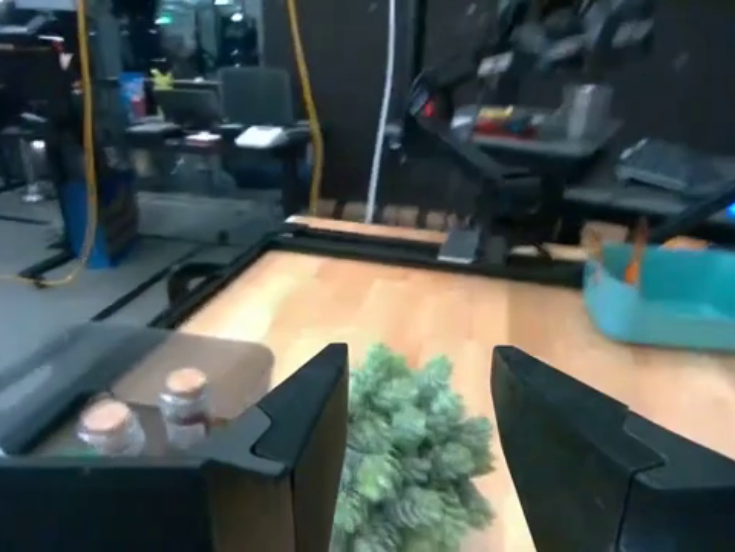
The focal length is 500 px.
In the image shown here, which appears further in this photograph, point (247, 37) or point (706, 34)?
point (247, 37)

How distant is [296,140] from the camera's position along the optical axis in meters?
2.152

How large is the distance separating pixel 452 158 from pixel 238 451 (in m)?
0.784

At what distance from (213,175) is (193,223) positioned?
14.95 inches

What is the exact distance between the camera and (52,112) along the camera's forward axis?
2.130 meters

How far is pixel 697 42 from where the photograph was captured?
2.490 metres

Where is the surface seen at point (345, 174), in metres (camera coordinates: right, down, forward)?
(-0.130, -0.592, 2.895)

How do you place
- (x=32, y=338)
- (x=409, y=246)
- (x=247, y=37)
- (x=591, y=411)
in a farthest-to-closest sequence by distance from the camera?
(x=247, y=37), (x=32, y=338), (x=409, y=246), (x=591, y=411)

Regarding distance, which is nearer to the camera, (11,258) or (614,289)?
(614,289)

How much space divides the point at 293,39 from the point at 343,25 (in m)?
0.356

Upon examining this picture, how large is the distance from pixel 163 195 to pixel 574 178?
3.252 meters

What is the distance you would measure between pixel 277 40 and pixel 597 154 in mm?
2330

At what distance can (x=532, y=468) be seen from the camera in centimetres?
8.4

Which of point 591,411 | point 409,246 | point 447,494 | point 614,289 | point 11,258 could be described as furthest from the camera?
point 11,258

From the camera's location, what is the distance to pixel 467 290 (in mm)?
709

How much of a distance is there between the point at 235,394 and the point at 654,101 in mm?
2934

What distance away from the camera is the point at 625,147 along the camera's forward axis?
4.047ft

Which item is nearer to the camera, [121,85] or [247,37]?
[121,85]

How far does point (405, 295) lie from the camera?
2.275 feet

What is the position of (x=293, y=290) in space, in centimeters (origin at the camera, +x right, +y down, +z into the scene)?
(-10.4, 2.0, 69.1)

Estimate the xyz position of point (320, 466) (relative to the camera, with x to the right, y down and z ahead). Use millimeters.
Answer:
(-7, 29, 75)

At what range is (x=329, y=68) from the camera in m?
2.685

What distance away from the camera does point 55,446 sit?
0.408 m
